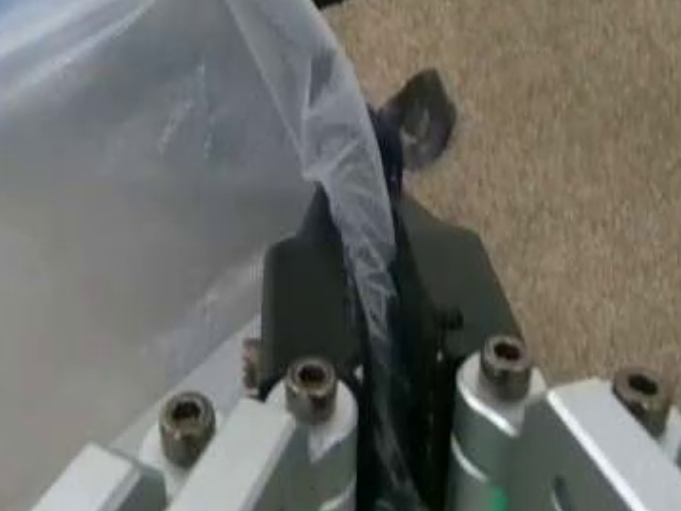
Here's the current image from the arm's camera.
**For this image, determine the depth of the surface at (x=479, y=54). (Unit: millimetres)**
around 443mm

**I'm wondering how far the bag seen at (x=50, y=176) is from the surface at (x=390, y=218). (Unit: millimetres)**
around 89mm

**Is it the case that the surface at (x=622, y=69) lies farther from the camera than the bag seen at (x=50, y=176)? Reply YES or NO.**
YES

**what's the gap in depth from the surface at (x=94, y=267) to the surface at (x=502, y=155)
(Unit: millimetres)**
around 255mm

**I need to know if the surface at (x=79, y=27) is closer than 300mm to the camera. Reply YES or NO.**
YES

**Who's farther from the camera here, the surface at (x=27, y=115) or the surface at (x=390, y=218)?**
the surface at (x=27, y=115)

